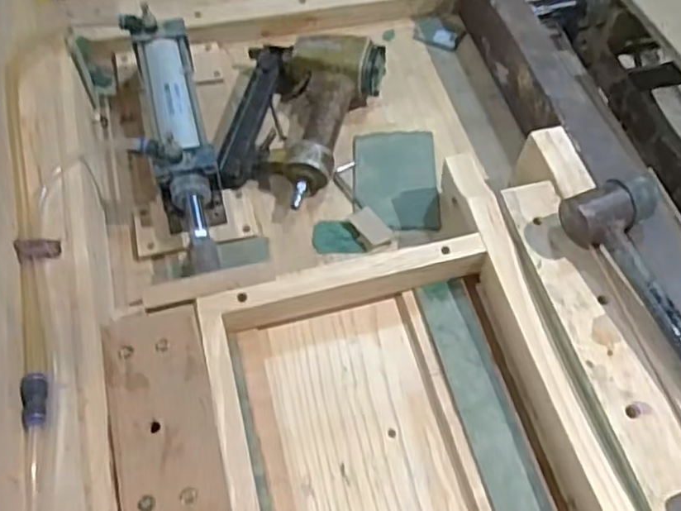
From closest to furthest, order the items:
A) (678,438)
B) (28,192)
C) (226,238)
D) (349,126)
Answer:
(678,438) < (28,192) < (226,238) < (349,126)

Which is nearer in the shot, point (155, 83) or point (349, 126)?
point (155, 83)

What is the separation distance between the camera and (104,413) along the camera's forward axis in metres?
0.506

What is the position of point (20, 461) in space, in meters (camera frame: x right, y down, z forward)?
(-0.224, 0.145, 0.460)

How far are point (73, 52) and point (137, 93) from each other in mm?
83

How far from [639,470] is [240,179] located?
1.506 ft

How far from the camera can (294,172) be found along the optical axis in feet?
2.263

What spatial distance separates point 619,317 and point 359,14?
51.7 centimetres

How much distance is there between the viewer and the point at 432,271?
61.4 cm

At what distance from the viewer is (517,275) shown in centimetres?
59.2

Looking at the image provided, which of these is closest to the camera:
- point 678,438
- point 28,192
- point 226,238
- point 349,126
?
point 678,438

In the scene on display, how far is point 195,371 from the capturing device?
21.00 inches

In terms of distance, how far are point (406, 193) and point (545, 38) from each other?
0.249 meters

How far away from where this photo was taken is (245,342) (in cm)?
59.6

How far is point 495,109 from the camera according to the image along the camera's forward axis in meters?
0.792

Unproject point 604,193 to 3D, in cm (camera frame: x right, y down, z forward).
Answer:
(23.7, -5.5, 58.0)

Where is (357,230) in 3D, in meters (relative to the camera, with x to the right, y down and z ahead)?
(0.018, -0.027, 0.686)

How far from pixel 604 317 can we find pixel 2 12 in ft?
2.145

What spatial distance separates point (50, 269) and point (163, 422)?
0.166 m

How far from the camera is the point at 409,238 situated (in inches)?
27.24

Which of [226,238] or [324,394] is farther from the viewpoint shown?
[226,238]

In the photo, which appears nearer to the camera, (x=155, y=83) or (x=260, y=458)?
(x=260, y=458)

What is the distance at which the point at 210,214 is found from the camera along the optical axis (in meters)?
0.673
